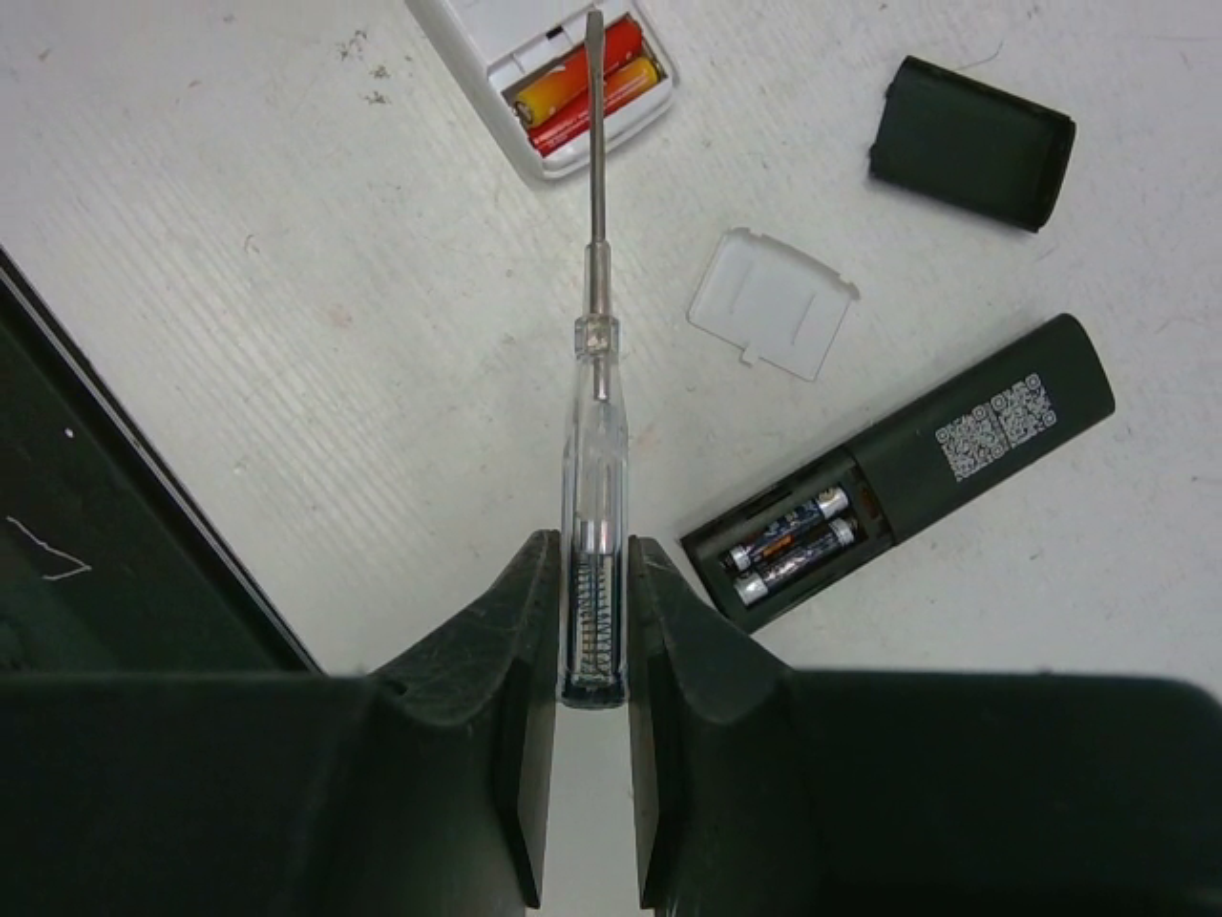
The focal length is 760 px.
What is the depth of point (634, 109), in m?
0.224
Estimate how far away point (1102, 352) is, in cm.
26.3
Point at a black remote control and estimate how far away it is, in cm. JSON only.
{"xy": [955, 449], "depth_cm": 24.3}
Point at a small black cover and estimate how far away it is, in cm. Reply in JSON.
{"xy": [970, 142], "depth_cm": 24.5}
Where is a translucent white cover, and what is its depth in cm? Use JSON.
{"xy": [772, 302], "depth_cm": 24.4}
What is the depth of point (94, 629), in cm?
22.6
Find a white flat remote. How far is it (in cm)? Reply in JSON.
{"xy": [487, 39], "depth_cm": 21.4}
